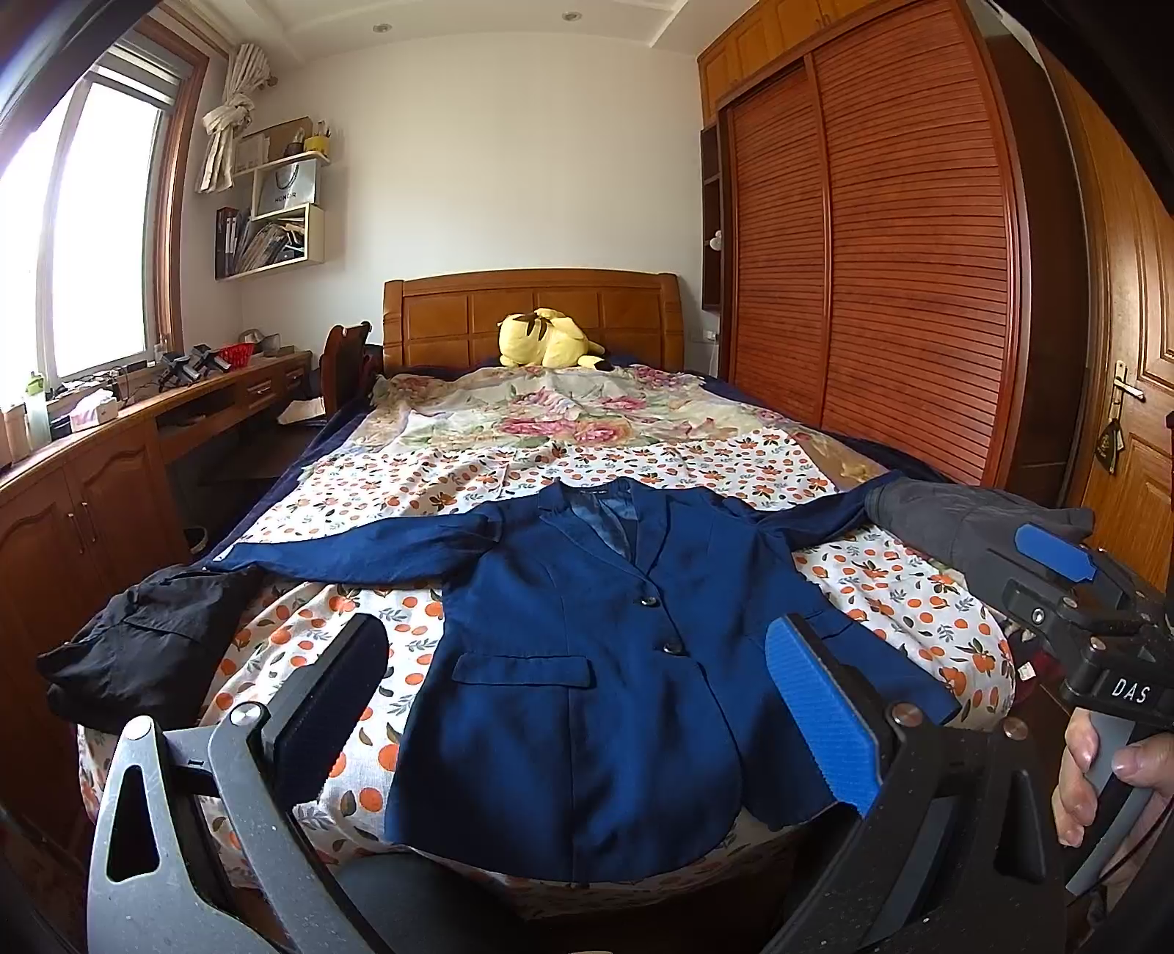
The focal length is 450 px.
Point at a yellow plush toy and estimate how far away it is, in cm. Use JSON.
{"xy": [548, 339], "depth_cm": 181.2}
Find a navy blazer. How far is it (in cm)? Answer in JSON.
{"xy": [596, 720], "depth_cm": 33.4}
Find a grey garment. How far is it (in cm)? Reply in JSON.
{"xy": [947, 521], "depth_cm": 49.2}
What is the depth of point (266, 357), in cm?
151.4
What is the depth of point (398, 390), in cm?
158.8
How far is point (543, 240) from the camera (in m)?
1.813
